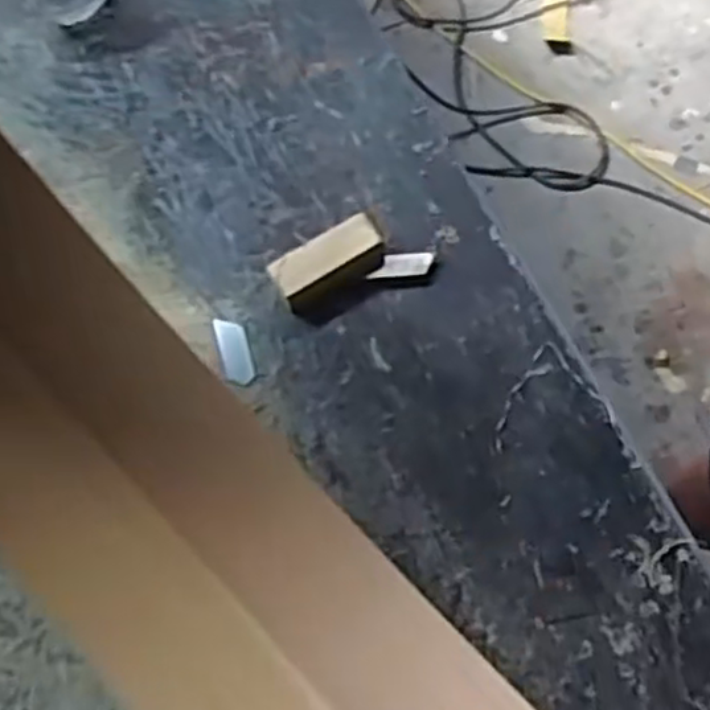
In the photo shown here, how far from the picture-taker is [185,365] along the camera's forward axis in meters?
0.579

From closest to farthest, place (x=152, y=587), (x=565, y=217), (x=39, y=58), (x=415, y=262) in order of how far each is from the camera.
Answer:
(x=152, y=587), (x=415, y=262), (x=39, y=58), (x=565, y=217)

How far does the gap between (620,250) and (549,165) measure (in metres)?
0.192

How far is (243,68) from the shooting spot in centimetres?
72.0

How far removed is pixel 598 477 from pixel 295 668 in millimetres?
217

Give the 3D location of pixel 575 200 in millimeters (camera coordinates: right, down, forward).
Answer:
(362, -253, 1495)

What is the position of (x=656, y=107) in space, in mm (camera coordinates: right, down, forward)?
(518, -425, 1551)

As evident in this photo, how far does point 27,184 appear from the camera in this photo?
1.768 ft

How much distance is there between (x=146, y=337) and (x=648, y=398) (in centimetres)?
97.8

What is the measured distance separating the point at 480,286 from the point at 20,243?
0.295 m

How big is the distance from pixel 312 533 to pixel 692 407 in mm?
947

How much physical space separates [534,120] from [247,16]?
91.6cm

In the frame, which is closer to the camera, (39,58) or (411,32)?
(39,58)

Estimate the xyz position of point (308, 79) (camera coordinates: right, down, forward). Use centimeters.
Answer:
(-3.6, -21.2, 71.0)

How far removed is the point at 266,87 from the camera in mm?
713

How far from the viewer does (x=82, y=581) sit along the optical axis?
538mm

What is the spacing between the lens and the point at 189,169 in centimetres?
69.2

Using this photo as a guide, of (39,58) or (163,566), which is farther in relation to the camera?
(39,58)

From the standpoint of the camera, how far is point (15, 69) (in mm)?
738

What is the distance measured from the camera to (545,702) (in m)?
0.541

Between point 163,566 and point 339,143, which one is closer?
point 163,566

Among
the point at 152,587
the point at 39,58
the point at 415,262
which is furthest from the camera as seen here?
the point at 39,58

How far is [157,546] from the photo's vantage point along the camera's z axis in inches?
21.52
